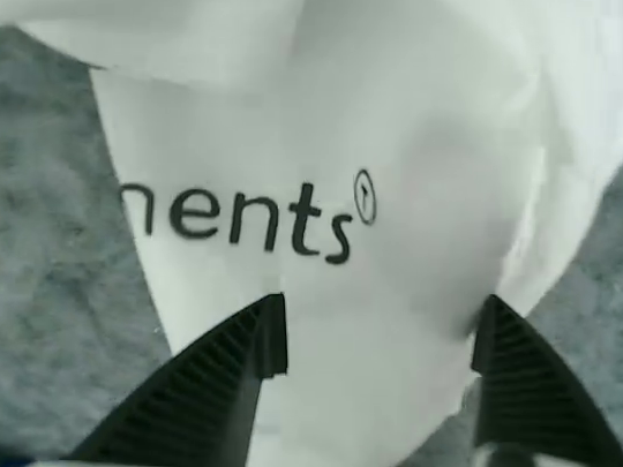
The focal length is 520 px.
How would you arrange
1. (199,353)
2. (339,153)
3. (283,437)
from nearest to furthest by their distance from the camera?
(199,353) → (339,153) → (283,437)

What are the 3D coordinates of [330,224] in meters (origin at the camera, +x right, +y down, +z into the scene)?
(0.005, -0.002, 0.137)

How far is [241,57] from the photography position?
0.114m

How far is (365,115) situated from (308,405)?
0.091 metres

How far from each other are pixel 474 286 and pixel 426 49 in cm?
6.4

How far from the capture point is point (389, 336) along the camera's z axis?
14.9 centimetres

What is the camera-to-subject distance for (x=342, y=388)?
0.159 metres

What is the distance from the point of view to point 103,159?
0.412 feet

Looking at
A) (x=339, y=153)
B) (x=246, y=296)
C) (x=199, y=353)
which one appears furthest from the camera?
(x=246, y=296)

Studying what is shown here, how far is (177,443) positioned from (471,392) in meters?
0.106

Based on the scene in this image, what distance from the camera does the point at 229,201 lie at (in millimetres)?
133

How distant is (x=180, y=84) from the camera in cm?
11.7

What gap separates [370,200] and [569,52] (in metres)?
0.056

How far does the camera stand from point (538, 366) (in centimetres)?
10.1

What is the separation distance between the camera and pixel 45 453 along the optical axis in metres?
0.180

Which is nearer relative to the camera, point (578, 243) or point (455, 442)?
point (578, 243)

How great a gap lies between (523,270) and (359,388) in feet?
0.195

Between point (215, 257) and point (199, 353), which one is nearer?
point (199, 353)

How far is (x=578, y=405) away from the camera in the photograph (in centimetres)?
8.9

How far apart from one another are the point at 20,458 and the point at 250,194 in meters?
0.130

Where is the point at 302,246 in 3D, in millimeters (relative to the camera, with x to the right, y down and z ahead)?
(-2, 3, 140)

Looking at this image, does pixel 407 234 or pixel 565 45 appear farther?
pixel 407 234

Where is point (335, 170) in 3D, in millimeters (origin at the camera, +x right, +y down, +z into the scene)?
(6, -16, 129)
